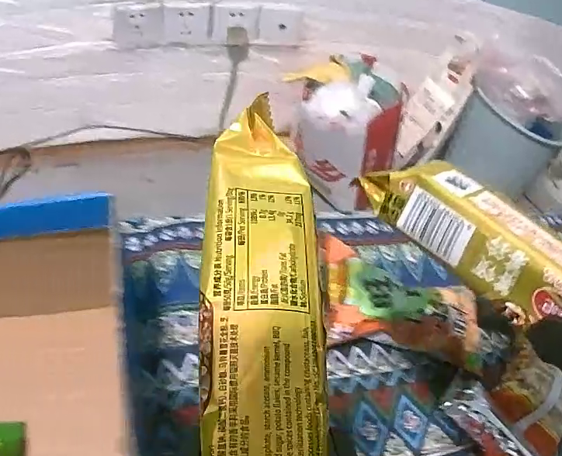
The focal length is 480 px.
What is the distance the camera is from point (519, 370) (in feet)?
1.116

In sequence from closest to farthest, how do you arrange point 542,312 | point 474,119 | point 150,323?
point 542,312, point 150,323, point 474,119

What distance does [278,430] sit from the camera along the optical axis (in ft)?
0.316

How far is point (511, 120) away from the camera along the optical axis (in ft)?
2.669

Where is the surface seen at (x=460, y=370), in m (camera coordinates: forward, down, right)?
(0.340, 0.106, 0.141)

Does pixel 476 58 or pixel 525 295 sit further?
pixel 476 58

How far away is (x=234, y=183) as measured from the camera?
135mm

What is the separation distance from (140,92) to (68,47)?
0.564ft

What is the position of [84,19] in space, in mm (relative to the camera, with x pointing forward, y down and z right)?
(727, -379, -331)

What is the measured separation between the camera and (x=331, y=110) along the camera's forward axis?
2.493 ft

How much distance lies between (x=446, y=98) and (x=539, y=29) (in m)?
0.317

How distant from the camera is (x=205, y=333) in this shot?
10.9cm

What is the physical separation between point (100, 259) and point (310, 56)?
2.414 ft

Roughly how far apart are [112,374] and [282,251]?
220mm

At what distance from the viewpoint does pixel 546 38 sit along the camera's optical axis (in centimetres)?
92.2

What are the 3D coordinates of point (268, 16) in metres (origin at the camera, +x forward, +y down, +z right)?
(0.814, -0.391, -0.020)

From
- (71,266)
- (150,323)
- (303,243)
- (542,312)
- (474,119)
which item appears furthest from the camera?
(474,119)

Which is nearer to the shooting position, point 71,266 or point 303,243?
point 303,243

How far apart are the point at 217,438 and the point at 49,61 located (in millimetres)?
864

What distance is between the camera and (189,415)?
270 mm

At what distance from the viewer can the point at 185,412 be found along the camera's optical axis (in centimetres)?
27.2

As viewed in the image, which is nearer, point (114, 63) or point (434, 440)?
point (434, 440)
